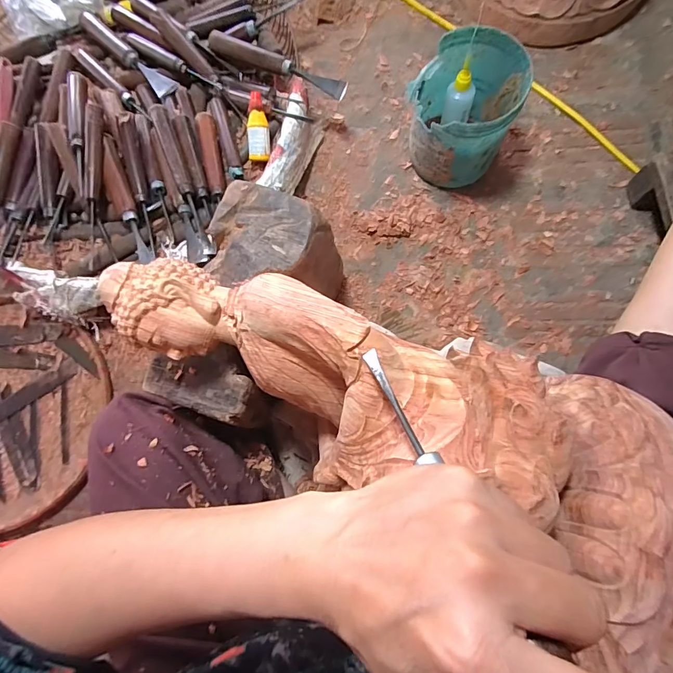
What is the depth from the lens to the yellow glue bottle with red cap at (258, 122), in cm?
48.2
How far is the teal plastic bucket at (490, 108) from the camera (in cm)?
45.9
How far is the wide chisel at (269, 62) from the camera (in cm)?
49.2
